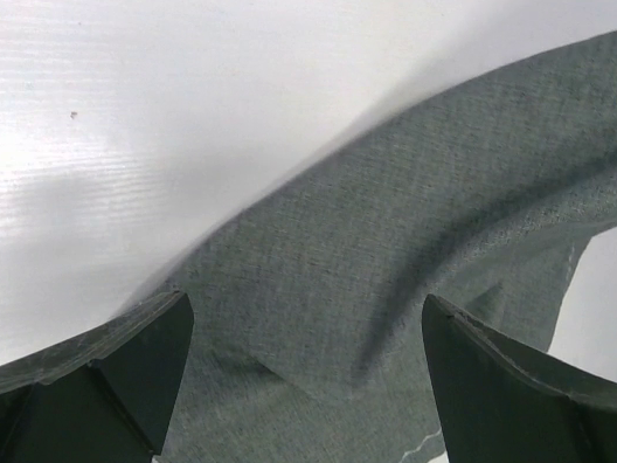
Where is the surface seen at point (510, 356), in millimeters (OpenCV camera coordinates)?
(40, 25, 89)

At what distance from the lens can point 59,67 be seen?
0.236 meters

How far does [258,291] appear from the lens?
0.875ft

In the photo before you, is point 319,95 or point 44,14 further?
point 319,95

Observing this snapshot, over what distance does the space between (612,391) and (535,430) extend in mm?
15

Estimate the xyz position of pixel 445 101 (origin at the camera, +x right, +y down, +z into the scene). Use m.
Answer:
(0.090, -0.085, 0.299)

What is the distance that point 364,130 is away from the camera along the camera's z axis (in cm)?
32.5

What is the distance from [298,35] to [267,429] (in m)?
0.259

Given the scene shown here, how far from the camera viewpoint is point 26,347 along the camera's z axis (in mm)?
234

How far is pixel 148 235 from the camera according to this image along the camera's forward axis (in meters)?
0.260

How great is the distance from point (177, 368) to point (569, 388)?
0.339 feet

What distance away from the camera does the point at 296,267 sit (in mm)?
273

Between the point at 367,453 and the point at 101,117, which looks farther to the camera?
the point at 367,453

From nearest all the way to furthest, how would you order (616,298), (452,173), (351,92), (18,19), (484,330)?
(484,330), (18,19), (452,173), (351,92), (616,298)

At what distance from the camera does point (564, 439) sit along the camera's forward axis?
0.059 metres

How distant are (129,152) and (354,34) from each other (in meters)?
0.171

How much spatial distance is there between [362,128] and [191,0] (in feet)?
0.440

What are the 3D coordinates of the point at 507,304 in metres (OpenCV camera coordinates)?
(0.175, 0.064, 0.394)

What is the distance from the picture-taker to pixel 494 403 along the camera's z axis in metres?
0.084

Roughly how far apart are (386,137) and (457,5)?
149 millimetres

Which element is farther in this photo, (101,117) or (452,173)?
(452,173)

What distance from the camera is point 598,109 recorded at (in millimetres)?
283

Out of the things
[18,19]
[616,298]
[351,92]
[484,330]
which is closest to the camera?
[484,330]
